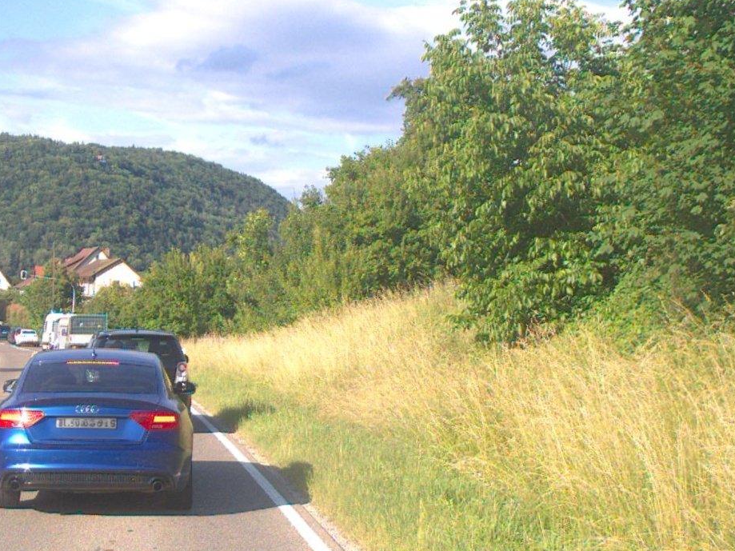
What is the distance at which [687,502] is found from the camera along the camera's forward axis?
28.4 feet

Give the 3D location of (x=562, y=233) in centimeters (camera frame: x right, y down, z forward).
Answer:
(332, -68, 2268)

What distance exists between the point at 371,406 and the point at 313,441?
1.48 metres

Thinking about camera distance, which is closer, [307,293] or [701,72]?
[701,72]

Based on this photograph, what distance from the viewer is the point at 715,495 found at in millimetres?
9444

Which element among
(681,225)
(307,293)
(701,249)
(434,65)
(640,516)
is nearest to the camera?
(640,516)

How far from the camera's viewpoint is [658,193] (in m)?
17.2

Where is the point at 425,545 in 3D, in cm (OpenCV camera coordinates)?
(39, 174, 876)

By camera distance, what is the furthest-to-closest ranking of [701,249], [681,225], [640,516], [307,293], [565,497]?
[307,293] > [681,225] > [701,249] > [565,497] > [640,516]

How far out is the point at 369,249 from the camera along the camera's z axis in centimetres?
5163

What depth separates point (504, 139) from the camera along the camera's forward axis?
71.4ft

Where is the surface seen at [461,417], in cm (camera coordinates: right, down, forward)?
(102, 150, 1442)

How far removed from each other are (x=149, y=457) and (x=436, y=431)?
20.2 ft

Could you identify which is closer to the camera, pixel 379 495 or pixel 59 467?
pixel 59 467

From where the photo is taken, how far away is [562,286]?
22.5 m

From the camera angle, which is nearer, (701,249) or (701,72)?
(701,249)

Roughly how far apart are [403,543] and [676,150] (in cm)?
889

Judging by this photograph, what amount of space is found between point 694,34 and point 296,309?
3290 centimetres

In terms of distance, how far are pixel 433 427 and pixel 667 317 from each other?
3244 millimetres

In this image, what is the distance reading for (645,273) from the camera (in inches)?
754

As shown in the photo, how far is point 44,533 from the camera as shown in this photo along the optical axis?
9.81 m

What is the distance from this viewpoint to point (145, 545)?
9.34 metres

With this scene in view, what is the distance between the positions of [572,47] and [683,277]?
6.15 m
